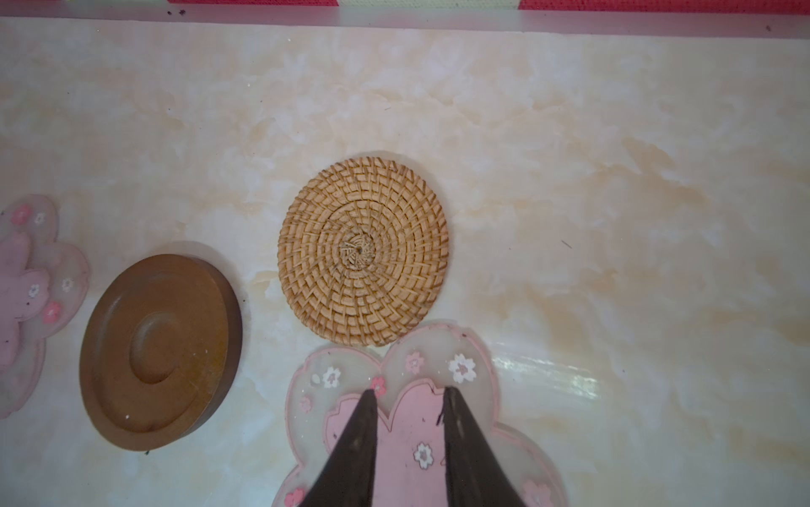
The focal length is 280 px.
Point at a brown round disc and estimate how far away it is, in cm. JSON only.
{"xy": [161, 347], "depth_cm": 18.1}
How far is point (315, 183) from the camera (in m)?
0.18
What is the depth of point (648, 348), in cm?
14.1
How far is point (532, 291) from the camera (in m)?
0.16
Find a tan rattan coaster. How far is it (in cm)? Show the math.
Position in the image: (364, 245)
Edge pixels: (363, 158), (363, 344)
Apparent size = 344 − 158 = 186 px
Actual size ≈ 10.6 cm
Distance from the camera = focal length × actual size ÷ apparent size = 280 × 10.6 ÷ 186 = 16.0 cm
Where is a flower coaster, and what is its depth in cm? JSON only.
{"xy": [440, 356], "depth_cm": 15.7}
